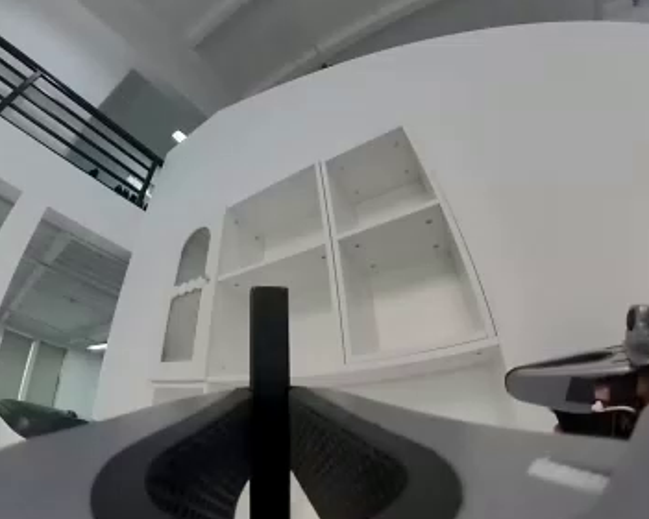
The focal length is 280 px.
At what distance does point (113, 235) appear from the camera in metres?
1.833

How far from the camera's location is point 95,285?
2.506 meters

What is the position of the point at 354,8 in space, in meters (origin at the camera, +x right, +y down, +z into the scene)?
(0.578, -3.627, 3.254)

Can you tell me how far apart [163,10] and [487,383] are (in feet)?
16.150

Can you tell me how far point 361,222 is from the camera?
976 millimetres

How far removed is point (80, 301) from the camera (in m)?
2.719

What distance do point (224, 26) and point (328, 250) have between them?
4.394 metres

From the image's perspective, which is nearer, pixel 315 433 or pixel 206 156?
pixel 315 433

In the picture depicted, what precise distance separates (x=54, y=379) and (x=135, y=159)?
4.164 meters

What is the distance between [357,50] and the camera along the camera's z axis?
3575mm

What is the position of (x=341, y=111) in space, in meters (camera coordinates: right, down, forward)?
(0.108, -0.790, 1.398)

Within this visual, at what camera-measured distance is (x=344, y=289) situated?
63.6 centimetres

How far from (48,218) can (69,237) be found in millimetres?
465

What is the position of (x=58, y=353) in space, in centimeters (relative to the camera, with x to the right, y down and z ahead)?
(-455.5, 172.7, 338.4)

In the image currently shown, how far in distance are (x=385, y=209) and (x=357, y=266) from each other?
27.9 cm

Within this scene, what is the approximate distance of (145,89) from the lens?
2.885 meters

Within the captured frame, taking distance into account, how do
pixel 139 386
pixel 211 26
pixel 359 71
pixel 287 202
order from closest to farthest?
1. pixel 287 202
2. pixel 139 386
3. pixel 359 71
4. pixel 211 26

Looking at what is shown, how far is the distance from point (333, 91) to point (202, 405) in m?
1.808

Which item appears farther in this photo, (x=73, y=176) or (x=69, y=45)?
(x=69, y=45)

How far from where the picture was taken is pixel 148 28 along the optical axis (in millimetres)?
2568

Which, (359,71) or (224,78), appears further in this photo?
(224,78)

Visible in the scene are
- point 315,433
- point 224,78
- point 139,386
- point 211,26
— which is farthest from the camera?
point 224,78

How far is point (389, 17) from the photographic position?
11.054 feet
